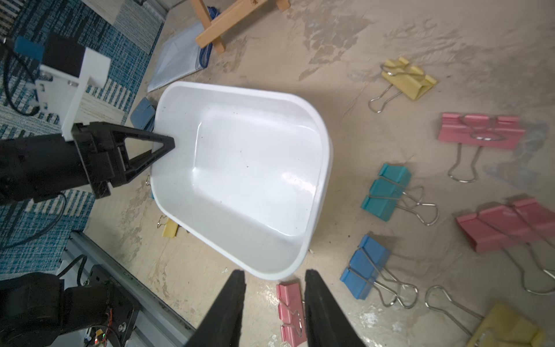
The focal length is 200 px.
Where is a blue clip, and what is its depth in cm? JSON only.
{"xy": [361, 273], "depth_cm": 18.7}
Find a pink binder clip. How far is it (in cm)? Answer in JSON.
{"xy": [498, 132], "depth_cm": 15.9}
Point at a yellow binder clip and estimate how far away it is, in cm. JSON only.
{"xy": [407, 77], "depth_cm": 21.0}
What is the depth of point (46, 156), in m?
0.195
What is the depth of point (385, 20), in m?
0.259
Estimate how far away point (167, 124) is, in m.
0.279
